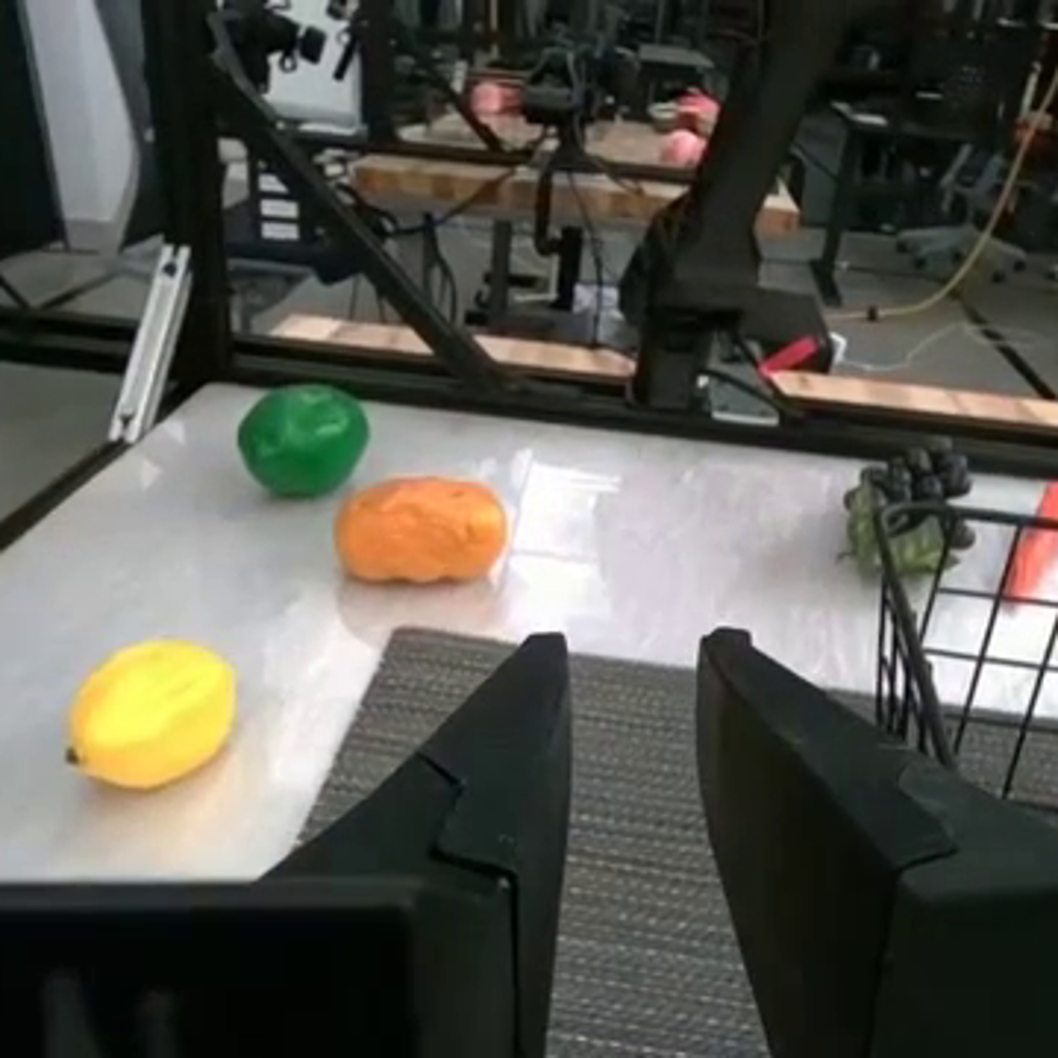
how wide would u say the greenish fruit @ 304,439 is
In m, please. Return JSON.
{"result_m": 0.075}
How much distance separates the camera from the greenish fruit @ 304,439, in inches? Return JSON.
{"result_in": 22.4}
